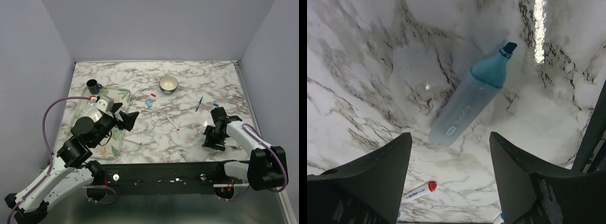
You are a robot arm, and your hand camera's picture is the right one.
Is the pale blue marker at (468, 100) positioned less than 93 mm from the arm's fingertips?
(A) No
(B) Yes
(B)

